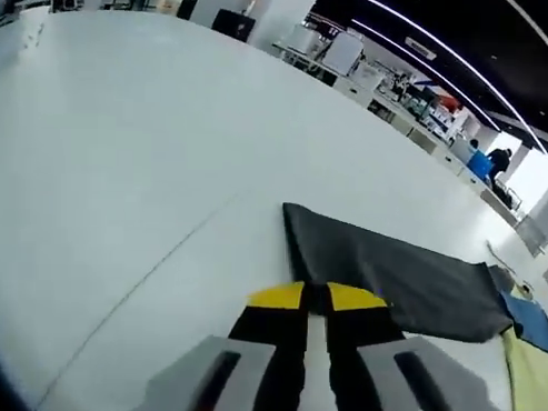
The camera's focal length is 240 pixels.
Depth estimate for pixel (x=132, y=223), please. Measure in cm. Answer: 11.4 cm
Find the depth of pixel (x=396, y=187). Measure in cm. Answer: 31.4 cm
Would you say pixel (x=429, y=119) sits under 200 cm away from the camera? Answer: no
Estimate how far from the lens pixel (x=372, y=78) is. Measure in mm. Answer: 1750 mm
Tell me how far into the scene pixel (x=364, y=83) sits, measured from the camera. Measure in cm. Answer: 180.5 cm
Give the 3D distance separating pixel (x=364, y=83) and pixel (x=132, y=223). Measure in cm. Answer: 220.8 cm
